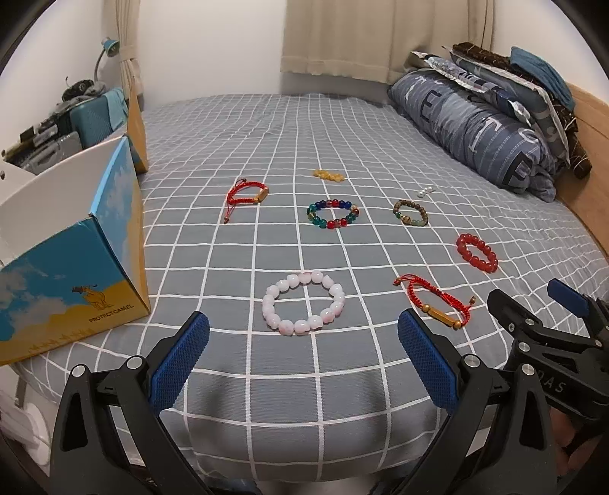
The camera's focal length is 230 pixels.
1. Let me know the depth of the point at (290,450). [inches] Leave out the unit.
4.4
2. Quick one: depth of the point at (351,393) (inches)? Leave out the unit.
5.5
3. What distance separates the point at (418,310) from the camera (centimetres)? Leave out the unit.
19.8
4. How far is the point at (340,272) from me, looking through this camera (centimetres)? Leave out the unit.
23.6
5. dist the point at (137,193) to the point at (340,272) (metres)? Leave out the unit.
0.303
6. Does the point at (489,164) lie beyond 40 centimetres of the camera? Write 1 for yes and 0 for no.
1
